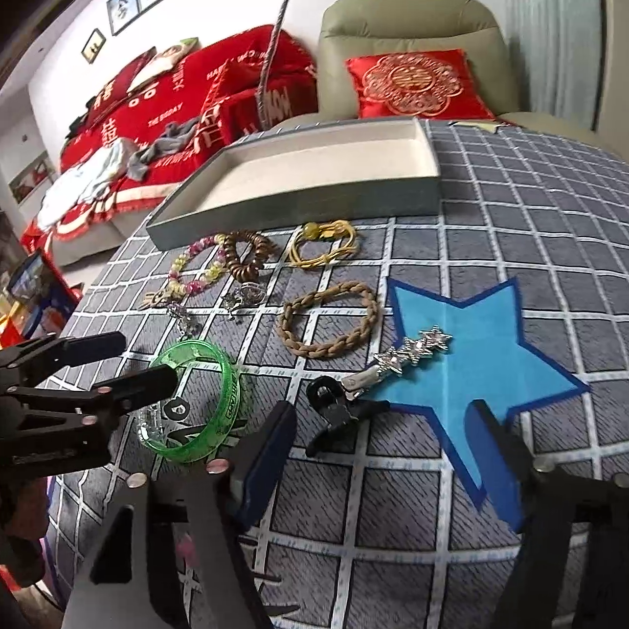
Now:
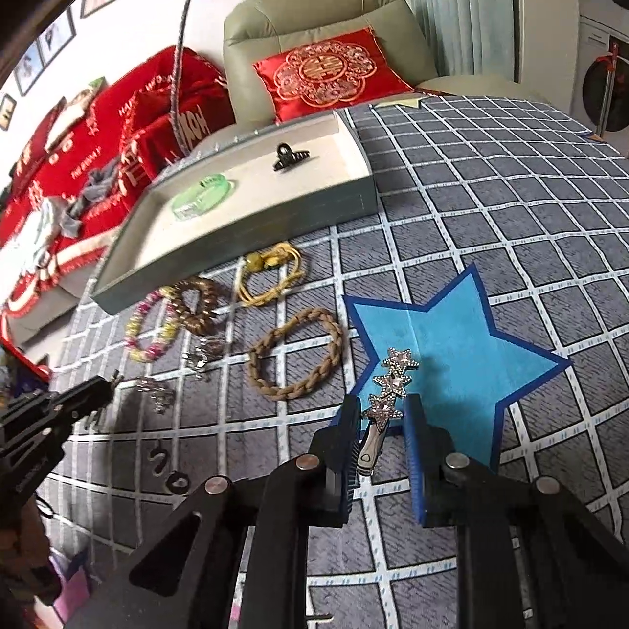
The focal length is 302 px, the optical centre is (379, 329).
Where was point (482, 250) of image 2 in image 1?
[526, 267]
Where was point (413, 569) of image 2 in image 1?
[381, 552]
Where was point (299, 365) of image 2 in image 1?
[329, 327]
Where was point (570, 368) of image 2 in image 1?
[587, 394]
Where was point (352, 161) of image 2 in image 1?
[423, 162]
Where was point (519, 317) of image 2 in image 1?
[548, 334]
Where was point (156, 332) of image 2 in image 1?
[201, 272]
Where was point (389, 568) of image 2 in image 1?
[356, 544]
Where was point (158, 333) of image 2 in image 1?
[202, 273]
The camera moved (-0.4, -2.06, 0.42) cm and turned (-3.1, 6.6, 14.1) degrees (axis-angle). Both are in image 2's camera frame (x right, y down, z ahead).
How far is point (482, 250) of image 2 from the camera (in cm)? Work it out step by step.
Same point in image 1: (526, 267)
Lens distortion: too large to triangulate
Depth: about 19.1 cm
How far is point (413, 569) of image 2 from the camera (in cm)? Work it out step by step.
Same point in image 1: (381, 552)
Lens distortion: too large to triangulate
Depth: about 10.2 cm
